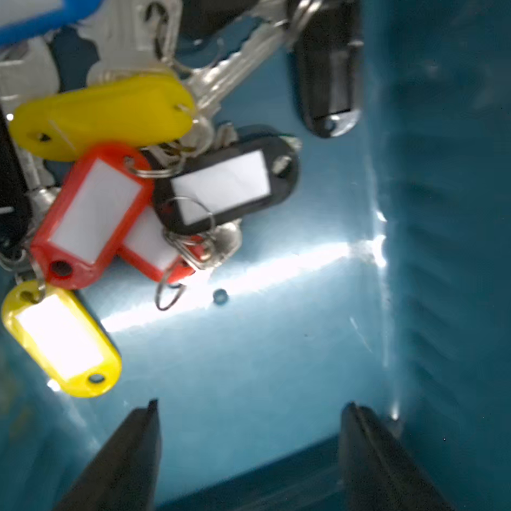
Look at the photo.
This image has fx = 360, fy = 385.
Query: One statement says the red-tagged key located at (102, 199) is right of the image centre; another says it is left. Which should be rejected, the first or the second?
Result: the first
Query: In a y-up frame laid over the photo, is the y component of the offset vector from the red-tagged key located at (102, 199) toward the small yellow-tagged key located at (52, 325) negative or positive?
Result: negative
